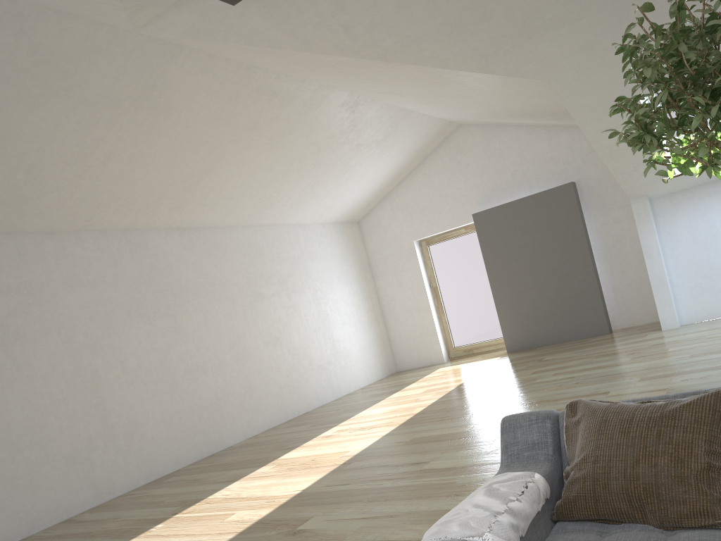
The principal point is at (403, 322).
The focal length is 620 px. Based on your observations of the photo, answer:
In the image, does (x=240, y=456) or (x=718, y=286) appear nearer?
(x=240, y=456)

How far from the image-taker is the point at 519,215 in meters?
9.36

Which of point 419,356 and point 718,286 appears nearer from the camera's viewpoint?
point 718,286

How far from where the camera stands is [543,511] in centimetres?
190

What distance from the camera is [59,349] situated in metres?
6.16

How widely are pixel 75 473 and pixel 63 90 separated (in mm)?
3519

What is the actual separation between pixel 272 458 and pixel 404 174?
19.0 feet

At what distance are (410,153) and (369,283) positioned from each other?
2.42 metres

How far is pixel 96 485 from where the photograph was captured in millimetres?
6206

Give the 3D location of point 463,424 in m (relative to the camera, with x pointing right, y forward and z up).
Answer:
(0.53, 5.54, -0.90)

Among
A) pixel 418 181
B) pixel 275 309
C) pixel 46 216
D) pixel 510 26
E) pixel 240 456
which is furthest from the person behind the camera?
pixel 418 181

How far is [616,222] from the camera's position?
29.5 feet

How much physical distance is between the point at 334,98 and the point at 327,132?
62cm

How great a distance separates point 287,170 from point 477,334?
432 centimetres

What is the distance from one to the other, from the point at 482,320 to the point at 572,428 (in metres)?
8.50

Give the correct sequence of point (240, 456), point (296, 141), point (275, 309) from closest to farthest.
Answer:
point (240, 456), point (296, 141), point (275, 309)

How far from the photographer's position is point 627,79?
86.8 inches

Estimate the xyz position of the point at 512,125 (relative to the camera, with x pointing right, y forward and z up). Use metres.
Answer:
(1.66, 9.52, 2.99)

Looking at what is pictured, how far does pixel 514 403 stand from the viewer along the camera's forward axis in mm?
5880

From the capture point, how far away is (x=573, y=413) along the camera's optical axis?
206 cm

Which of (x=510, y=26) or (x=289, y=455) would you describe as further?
(x=289, y=455)

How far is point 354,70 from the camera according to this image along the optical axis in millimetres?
5761

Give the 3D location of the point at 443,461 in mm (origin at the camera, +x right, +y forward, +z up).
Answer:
(284, 4494, -1002)
